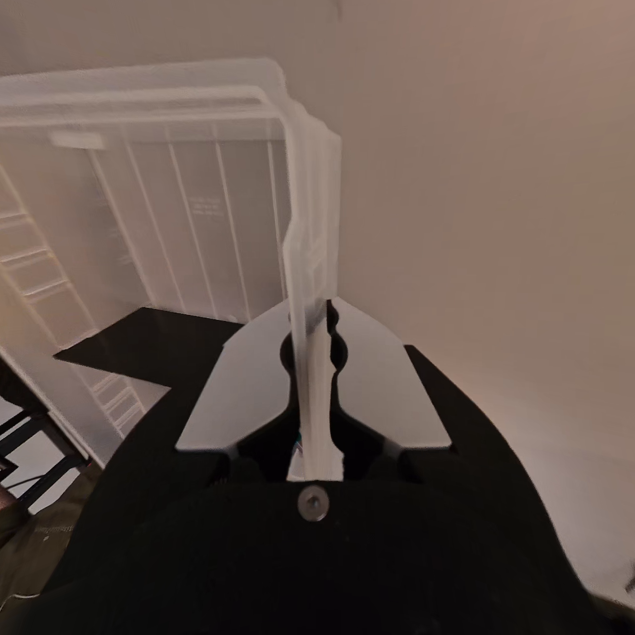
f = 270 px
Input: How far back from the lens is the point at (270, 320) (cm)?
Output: I'd say 10.9 cm.
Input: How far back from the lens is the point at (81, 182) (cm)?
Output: I'd say 19.5 cm.
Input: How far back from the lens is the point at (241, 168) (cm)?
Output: I'd say 16.4 cm.
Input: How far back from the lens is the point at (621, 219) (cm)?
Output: I'd say 12.3 cm.
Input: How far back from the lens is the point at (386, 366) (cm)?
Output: I'd say 8.7 cm.
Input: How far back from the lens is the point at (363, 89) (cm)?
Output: I'd say 12.6 cm.
